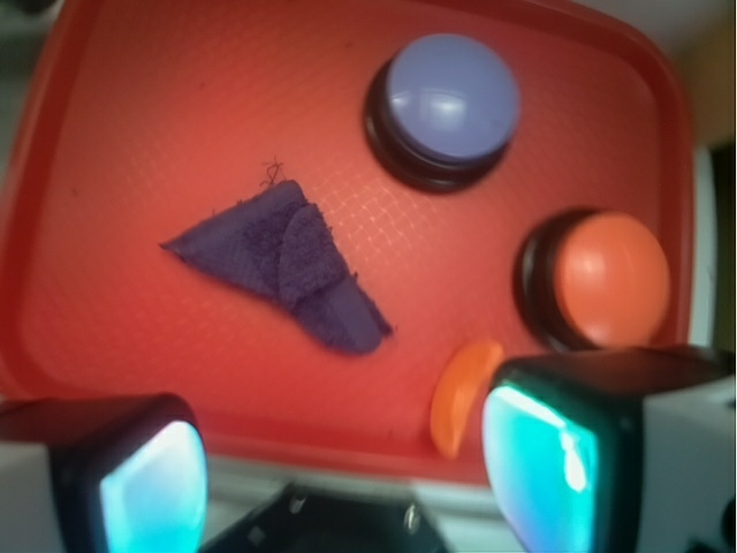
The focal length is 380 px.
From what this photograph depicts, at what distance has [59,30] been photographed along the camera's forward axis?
0.19 m

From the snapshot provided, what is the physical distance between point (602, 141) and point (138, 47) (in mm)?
294

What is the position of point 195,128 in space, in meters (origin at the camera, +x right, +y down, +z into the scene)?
(-0.088, -0.087, 0.212)

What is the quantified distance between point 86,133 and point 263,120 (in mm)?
101

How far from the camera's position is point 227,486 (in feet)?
0.65

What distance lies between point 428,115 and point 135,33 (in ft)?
0.60

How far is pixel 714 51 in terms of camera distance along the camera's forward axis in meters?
0.21

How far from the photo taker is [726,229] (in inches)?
9.52

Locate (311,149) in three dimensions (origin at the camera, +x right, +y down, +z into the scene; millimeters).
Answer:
(-22, -76, 217)

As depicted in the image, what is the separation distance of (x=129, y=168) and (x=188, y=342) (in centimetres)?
10.3

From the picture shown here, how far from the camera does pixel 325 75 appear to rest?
22.1 cm

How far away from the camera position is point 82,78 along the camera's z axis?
0.680 ft

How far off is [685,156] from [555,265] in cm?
14.1

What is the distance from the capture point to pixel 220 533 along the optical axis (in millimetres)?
192

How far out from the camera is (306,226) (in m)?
0.20

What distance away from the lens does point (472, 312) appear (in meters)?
0.22

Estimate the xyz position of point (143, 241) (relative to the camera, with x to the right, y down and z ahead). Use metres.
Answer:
(-0.113, -0.022, 0.204)

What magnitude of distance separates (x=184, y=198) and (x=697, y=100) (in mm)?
338
